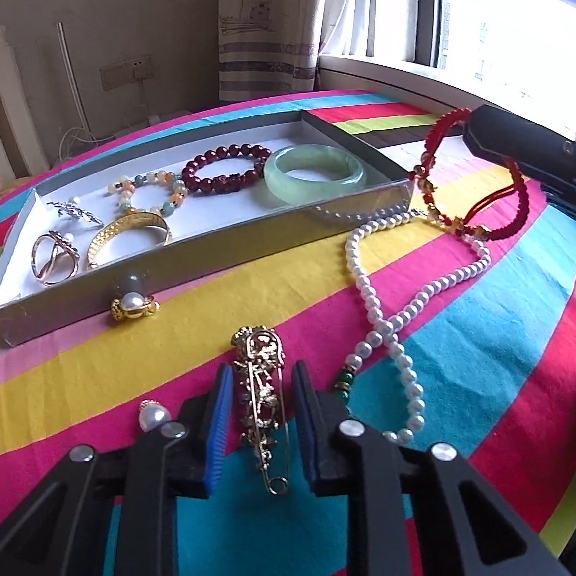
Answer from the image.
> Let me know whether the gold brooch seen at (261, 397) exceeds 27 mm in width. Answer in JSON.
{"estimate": false}
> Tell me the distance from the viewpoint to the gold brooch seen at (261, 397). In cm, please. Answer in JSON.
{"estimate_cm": 12.1}
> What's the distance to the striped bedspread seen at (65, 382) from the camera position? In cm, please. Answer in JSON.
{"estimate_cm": 13.2}
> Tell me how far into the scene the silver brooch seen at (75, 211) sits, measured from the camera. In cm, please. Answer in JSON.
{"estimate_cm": 20.0}
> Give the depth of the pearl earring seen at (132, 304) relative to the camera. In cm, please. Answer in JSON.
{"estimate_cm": 14.9}
